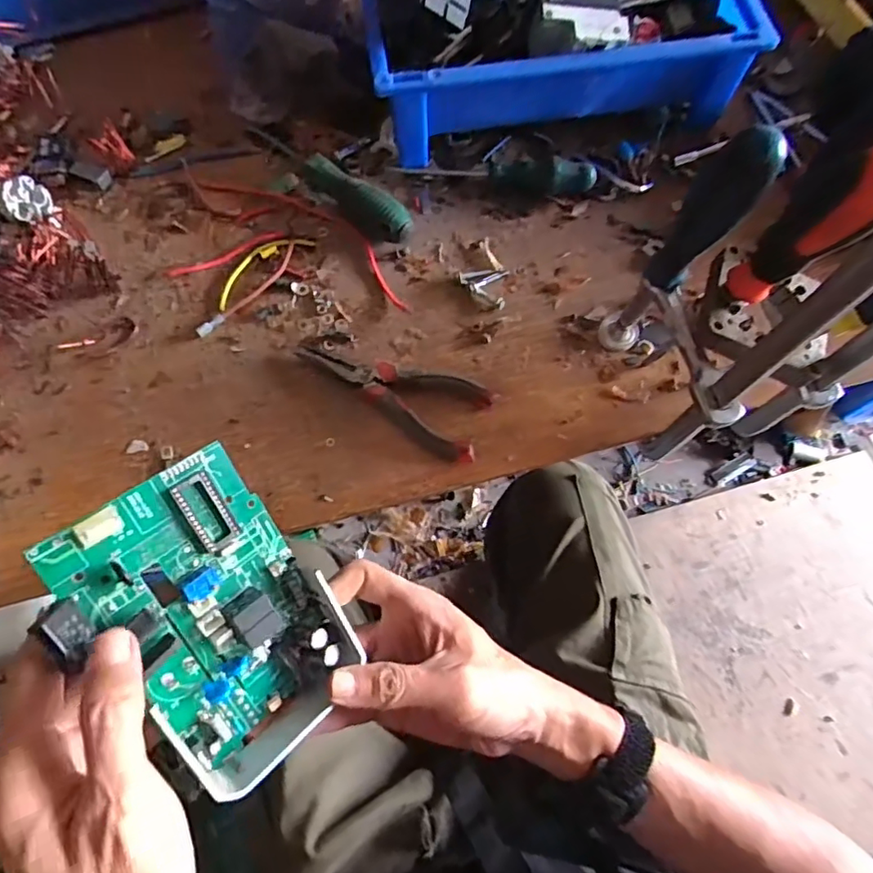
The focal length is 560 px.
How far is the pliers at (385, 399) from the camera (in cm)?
41.5
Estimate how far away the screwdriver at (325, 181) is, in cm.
47.1
